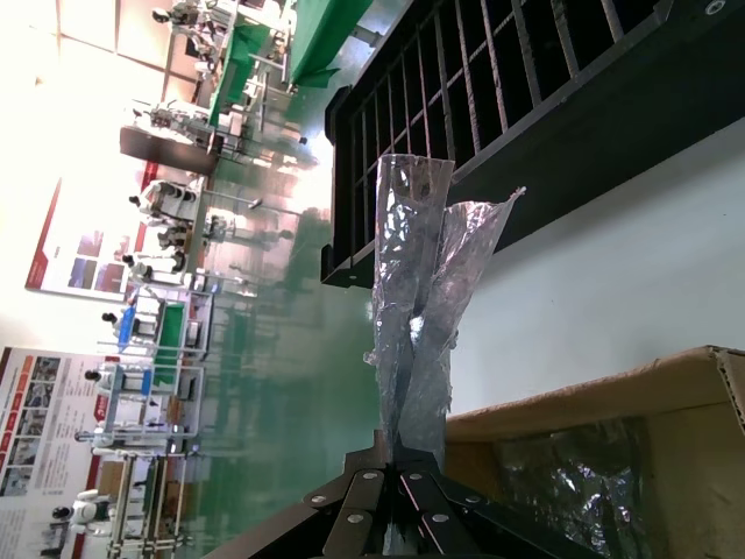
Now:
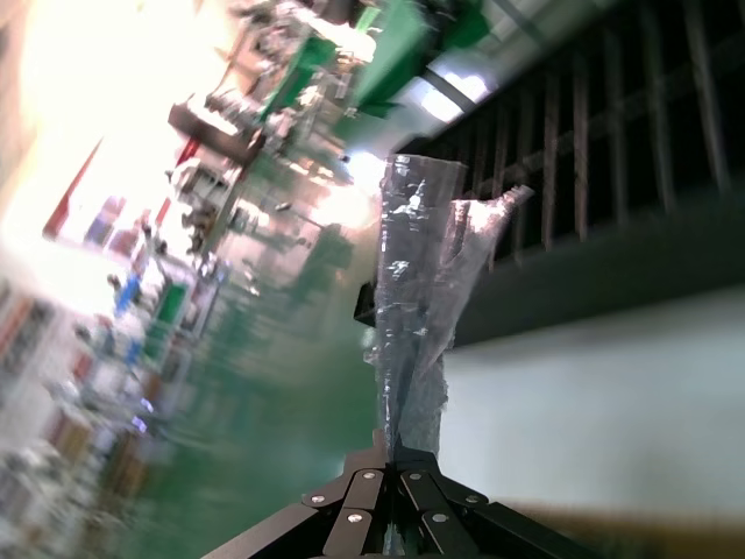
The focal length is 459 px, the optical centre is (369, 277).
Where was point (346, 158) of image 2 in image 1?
[304, 140]
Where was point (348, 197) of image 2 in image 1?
[316, 178]
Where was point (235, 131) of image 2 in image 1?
[189, 141]
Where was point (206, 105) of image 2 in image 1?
[154, 121]
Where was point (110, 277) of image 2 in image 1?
[104, 315]
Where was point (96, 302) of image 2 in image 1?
[97, 341]
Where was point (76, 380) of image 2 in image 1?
[98, 420]
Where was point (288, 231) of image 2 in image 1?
[268, 227]
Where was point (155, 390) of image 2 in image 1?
[177, 412]
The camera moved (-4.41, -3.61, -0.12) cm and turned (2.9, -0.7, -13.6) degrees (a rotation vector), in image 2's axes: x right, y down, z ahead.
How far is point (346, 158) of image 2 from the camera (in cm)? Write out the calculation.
Same point in image 1: (304, 140)
Lens distortion: small
Without the rotation = (304, 140) rotated by (-2.9, 0.7, 13.6) degrees = (341, 154)
Disparity in x = 341 - 346 = -5 px, too small to triangulate
Depth ~ 429.7 cm
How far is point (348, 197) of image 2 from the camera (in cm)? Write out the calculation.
Same point in image 1: (316, 178)
Lens distortion: small
Without the rotation = (316, 178) rotated by (-2.9, 0.7, 13.6) degrees = (344, 193)
Disparity in x = 344 - 348 = -4 px, too small to triangulate
Depth ~ 378.9 cm
